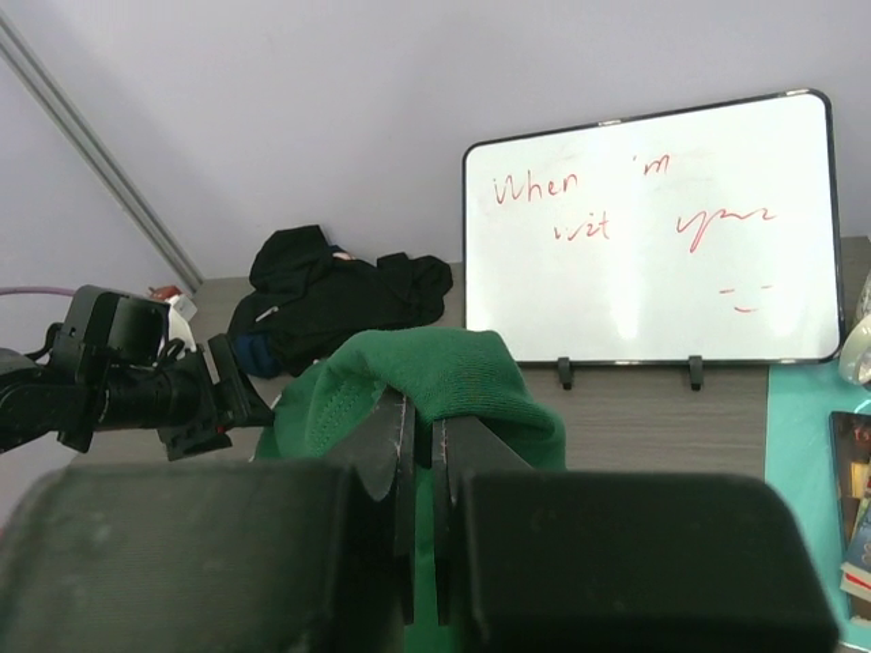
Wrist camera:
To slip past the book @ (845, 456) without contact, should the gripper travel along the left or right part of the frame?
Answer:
left
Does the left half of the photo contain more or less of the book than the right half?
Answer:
less
